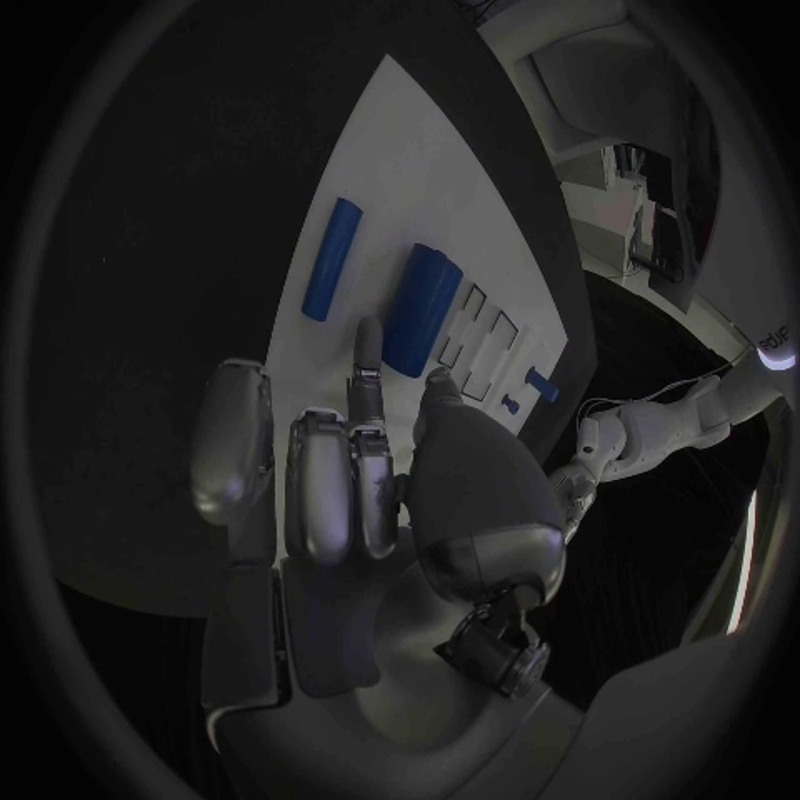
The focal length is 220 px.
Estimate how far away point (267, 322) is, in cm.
11.1
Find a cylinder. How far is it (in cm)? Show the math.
Position in the image: (419, 307)
Opposite edges: (392, 301), (442, 321)
Size in pixels = sqrt((442 - 392)**2 + (321 - 301)**2) = 54 px
Actual size ~ 3.0 cm
Depth = focal length * actual size / size in pixels = 220 * 3.0 / 54 = 12.2 cm
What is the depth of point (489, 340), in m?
0.177
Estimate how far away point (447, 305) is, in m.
0.124
